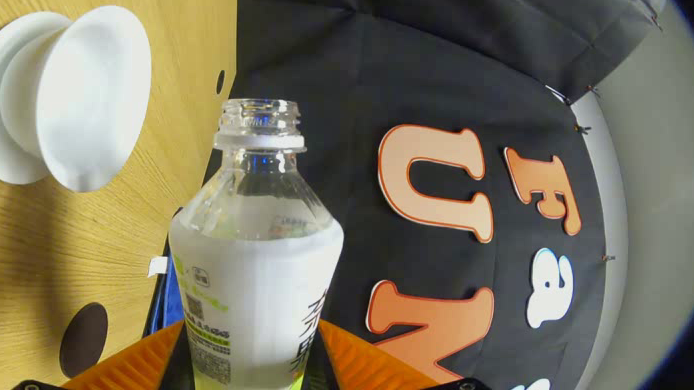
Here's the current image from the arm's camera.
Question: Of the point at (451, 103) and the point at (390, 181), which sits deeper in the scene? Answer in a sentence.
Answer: Of the point at (451, 103) and the point at (390, 181), the one farther from the camera is the point at (451, 103).

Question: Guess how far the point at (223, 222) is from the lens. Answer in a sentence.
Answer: The depth of the point at (223, 222) is 8.3 cm.

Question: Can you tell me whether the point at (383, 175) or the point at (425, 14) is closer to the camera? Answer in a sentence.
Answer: Of the point at (383, 175) and the point at (425, 14), the shallower in depth is the point at (383, 175).

